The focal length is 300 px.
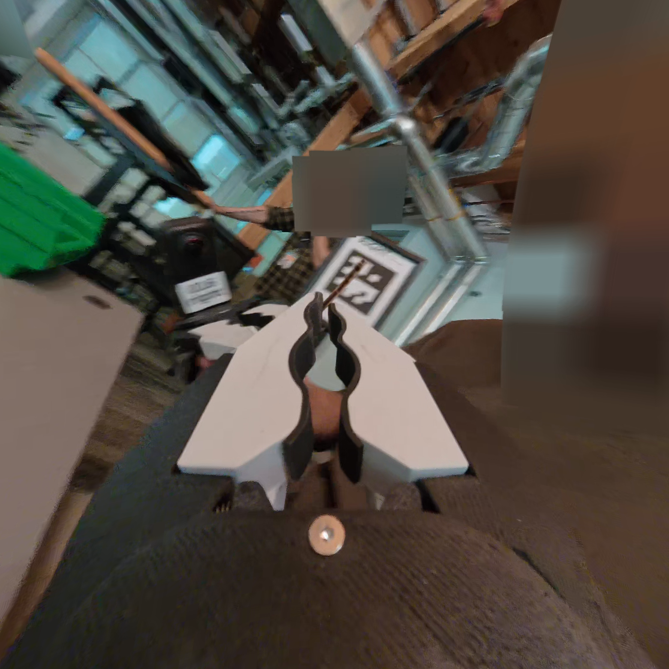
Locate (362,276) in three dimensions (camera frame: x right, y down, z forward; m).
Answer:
(0.076, -0.164, 0.837)

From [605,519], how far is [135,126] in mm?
1823

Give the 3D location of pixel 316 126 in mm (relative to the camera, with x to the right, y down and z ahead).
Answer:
(-236, -2601, 3721)

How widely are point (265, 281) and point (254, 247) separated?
113.5 centimetres

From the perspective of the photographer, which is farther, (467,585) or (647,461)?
(647,461)

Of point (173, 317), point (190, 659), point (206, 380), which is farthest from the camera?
point (173, 317)

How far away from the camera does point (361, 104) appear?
2743 mm

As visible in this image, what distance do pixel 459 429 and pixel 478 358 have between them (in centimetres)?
25.6

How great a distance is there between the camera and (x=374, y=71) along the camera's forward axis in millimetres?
2273

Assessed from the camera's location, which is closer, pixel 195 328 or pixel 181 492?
pixel 181 492

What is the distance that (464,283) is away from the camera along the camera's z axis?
3.027m

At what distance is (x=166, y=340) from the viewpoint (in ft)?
7.532

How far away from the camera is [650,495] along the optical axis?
157 mm

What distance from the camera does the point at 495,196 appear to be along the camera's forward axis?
321.5 cm

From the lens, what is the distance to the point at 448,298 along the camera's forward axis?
10.015 feet

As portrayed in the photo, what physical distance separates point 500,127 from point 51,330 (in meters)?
2.545

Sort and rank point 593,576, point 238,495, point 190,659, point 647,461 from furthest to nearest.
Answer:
point 647,461 → point 593,576 → point 238,495 → point 190,659

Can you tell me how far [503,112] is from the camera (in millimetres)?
1883

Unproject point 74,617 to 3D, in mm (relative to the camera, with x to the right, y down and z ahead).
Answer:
(-37, 40, 43)

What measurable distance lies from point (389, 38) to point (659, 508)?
3.764 m

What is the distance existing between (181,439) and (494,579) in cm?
6.5

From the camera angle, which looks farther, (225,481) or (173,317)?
(173,317)

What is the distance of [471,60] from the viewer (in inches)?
98.94
